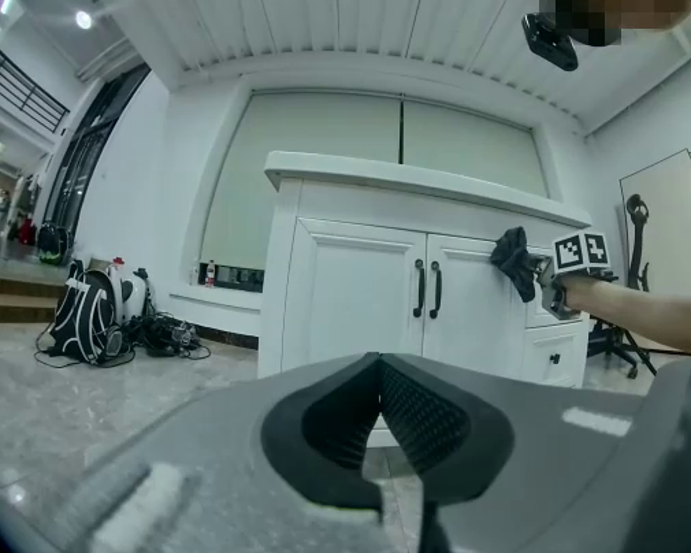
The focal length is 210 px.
How far away does pixel (505, 178) sit from the point where this was shot, in metres?
=> 1.57
need distance pixel (314, 226) to pixel (520, 355)
Give it in metres.
=> 0.60
From where the camera stands, is pixel (491, 323) or pixel (407, 104) closer?
=> pixel (491, 323)
Find the distance between pixel (190, 219) and the camera. Give it in metres.
=> 1.54
How far is pixel (520, 355) from where the picture was taken, in metres?
=> 0.41
Any idea how far pixel (190, 219) is from pixel (407, 104), in metres?
=> 2.36
closest to cam between pixel (445, 153) and pixel (314, 226)?
=> pixel (314, 226)
